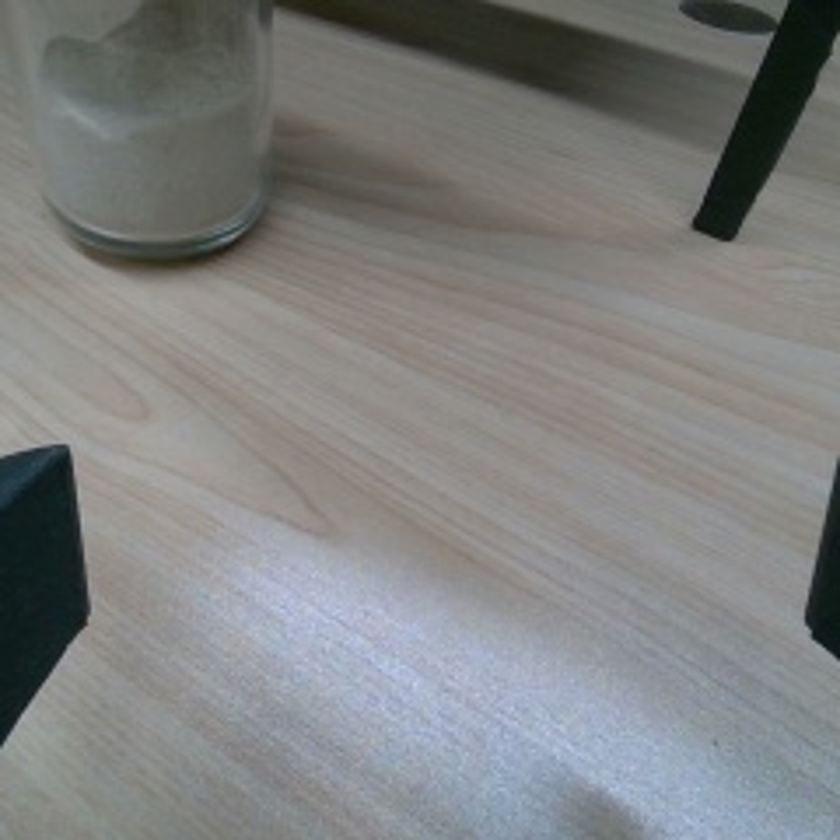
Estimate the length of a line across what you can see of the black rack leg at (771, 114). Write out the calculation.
True size ≈ 1.3 cm
Opposite edges: (743, 101), (794, 125)
Size in pixels = √((794 − 743)² + (125 − 101)²) = 56 px
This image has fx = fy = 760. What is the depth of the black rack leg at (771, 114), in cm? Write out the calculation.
Distance from the camera = focal length × true size ÷ size in pixels = 760 × 1.3 ÷ 56 = 17.6 cm
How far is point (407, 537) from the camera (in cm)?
12.7
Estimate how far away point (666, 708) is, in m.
0.111
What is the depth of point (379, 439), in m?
0.141
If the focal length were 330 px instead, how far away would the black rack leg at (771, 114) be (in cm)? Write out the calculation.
Distance from the camera = focal length × true size ÷ size in pixels = 330 × 1.3 ÷ 56 = 7.7 cm
